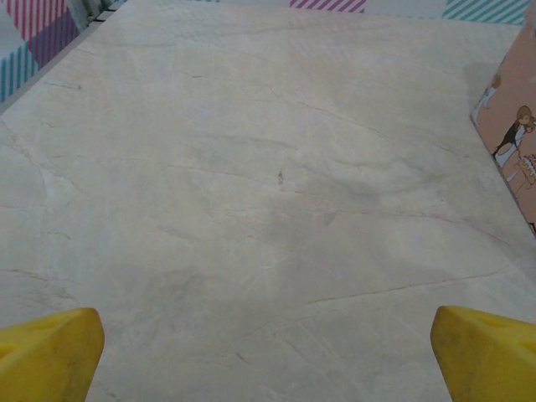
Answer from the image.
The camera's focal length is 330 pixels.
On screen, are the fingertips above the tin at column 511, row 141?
No
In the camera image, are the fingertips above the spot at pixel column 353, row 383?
Yes
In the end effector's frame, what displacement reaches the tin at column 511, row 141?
Right by 15.2 cm; up by 1.8 cm; forward by 12.7 cm
